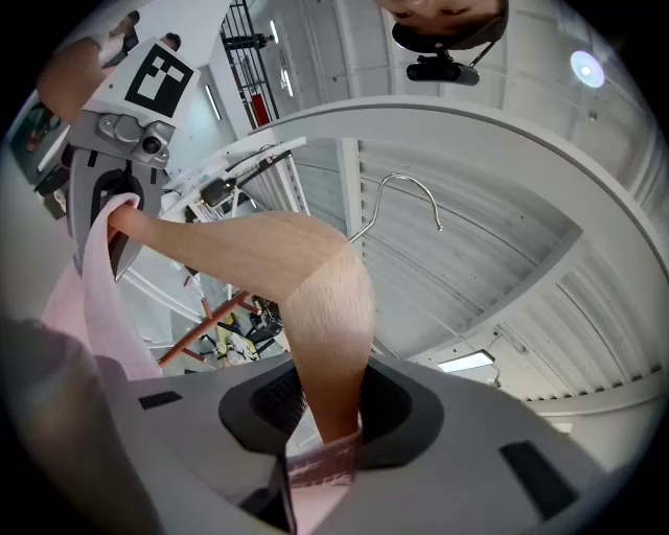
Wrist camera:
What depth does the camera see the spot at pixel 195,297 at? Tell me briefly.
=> 0.86 meters, roughly.
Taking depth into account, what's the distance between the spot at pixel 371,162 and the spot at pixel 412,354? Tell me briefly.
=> Around 4.34 meters, point to point.
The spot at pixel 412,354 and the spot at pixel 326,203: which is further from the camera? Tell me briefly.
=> That would be the spot at pixel 412,354.
